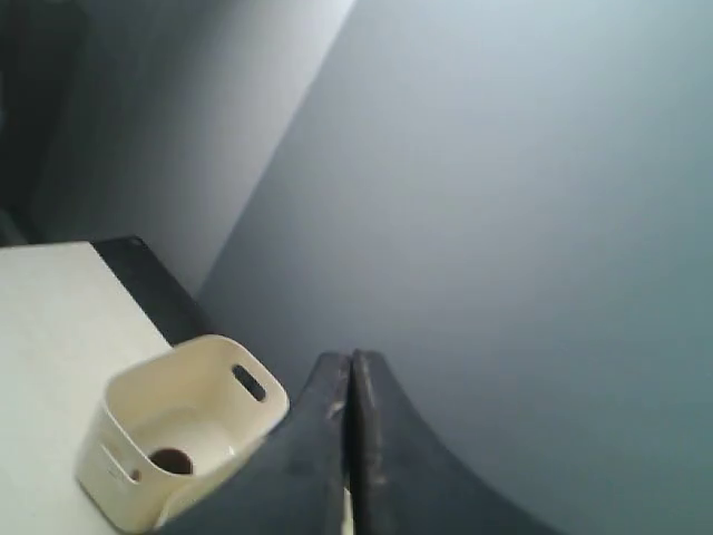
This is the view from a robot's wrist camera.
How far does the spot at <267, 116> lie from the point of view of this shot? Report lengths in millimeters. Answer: about 1238 mm
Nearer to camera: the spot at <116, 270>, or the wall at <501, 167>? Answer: the wall at <501, 167>
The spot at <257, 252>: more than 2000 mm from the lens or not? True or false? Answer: false
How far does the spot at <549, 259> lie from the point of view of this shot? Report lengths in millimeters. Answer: about 886 mm
